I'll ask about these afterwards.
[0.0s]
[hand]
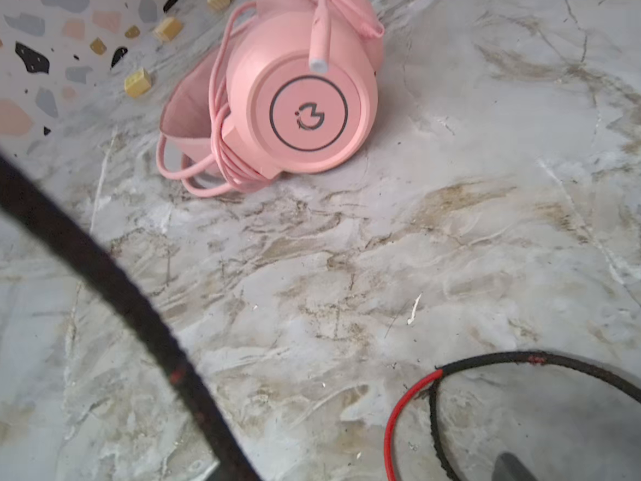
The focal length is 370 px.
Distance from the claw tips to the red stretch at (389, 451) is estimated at 9 centimetres.
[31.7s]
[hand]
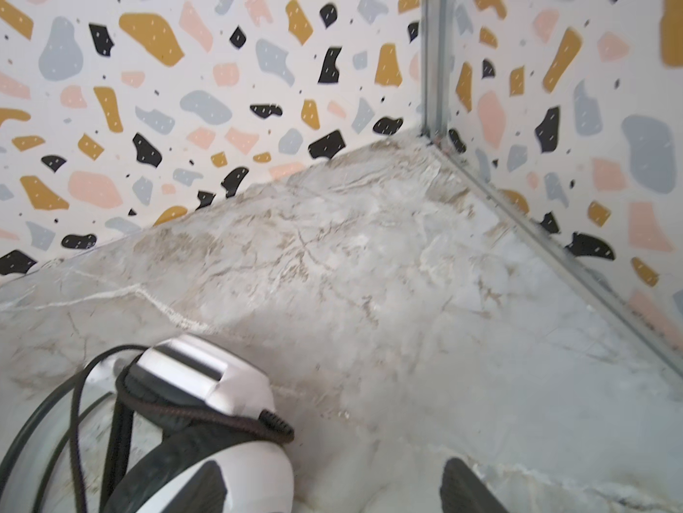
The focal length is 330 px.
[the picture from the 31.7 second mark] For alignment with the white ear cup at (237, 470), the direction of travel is left.
